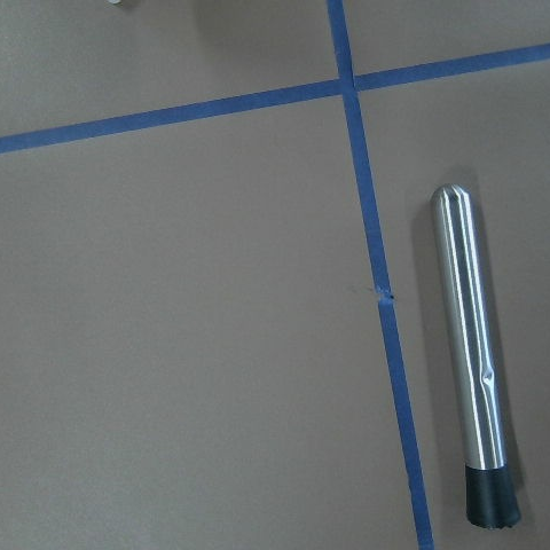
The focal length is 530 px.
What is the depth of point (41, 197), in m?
0.341
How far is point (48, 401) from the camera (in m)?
0.345
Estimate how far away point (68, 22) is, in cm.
33.7
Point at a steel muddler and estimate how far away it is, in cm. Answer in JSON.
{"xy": [471, 366], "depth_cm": 33.0}
